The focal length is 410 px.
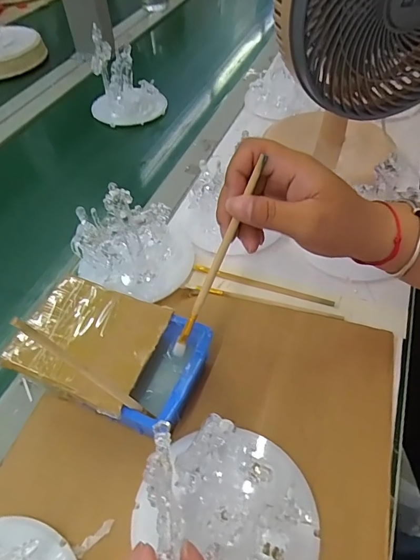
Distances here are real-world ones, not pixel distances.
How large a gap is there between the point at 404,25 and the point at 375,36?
0.026 m

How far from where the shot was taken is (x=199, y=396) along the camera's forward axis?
359mm

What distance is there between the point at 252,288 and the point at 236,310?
0.037m

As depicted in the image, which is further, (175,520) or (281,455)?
(281,455)

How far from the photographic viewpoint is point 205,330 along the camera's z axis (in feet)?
1.129

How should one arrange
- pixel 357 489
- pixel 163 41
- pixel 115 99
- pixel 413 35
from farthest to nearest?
1. pixel 163 41
2. pixel 115 99
3. pixel 413 35
4. pixel 357 489

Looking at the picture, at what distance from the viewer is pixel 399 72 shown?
1.377 ft

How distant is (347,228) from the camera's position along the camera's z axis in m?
0.267

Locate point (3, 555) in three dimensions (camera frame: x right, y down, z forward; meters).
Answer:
(-0.143, 0.191, 0.281)

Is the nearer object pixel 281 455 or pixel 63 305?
pixel 281 455

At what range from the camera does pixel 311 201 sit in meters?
0.264

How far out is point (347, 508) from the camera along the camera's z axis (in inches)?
12.04

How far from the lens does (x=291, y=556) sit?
10.71 inches

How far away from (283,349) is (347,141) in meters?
0.334

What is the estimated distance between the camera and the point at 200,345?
33.6 centimetres

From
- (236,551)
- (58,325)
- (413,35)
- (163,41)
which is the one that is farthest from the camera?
(163,41)

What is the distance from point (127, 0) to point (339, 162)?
1188mm

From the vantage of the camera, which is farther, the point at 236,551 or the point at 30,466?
the point at 30,466

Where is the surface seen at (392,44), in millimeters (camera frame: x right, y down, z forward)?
(179, -231, 399)

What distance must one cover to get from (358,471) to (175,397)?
0.516 feet

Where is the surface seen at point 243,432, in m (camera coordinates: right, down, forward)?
(0.027, 0.124, 0.332)

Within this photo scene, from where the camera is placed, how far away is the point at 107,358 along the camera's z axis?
1.065 feet

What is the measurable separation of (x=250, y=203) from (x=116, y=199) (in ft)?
0.462
